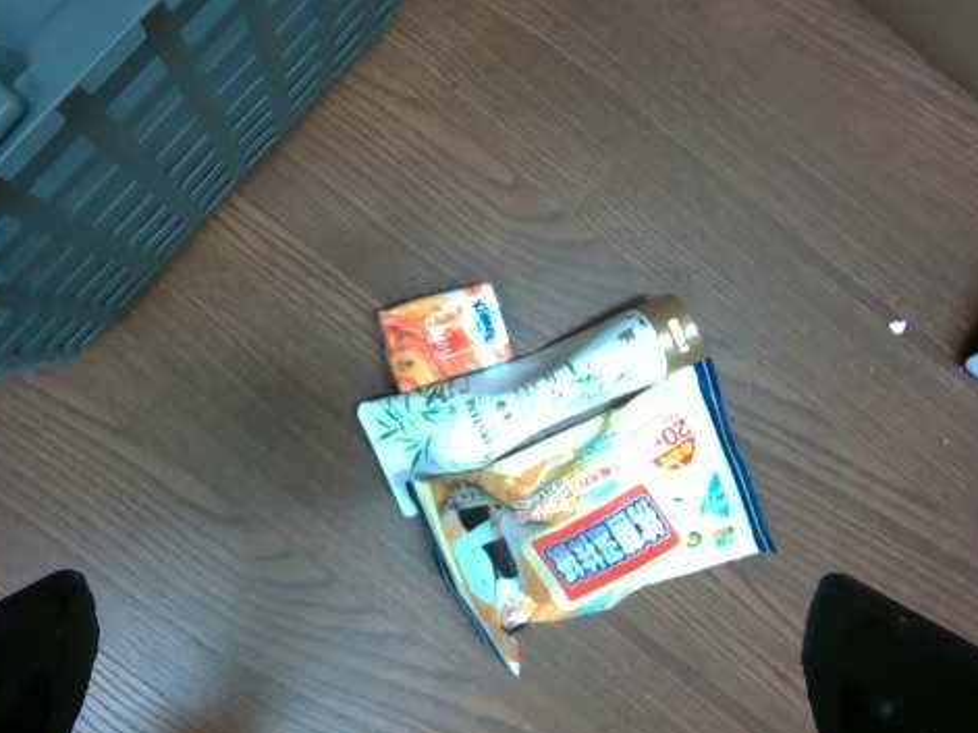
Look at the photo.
Estimate the distance between the fingertips and the packet @ (x=615, y=507).
343 millimetres

